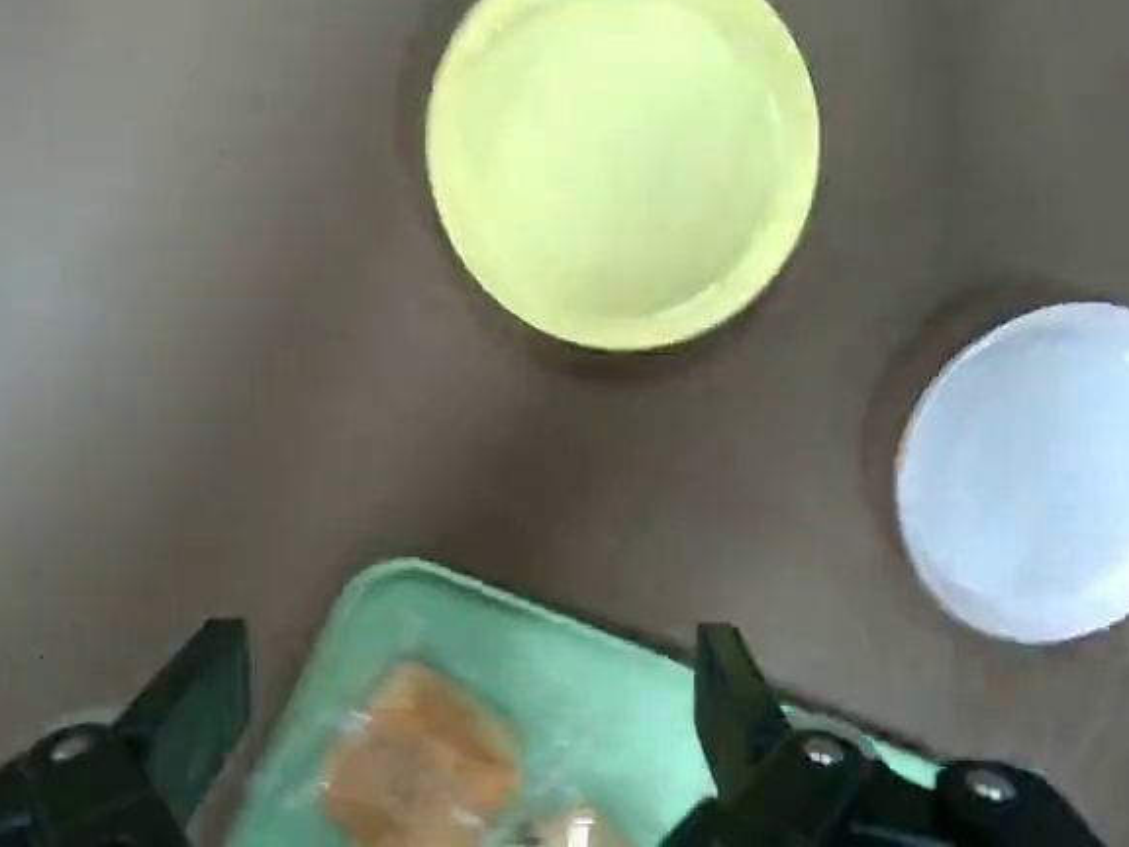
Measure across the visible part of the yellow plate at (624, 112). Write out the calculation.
Real size ≈ 18.6 cm
Edge pixels: (446, 230), (798, 54)
Size in the image = sqrt((798 - 446)^2 + (230 - 54)^2) = 394 px
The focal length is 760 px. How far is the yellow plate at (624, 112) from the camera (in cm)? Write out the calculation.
Depth = focal length * real size / size in the image = 760 * 18.6 / 394 = 35.9 cm
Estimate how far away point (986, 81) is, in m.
0.385
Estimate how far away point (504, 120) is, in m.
0.356
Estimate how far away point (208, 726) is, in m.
0.123
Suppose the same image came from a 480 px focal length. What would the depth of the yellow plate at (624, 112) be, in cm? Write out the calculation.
Depth = focal length * real size / size in the image = 480 * 18.6 / 394 = 22.7 cm
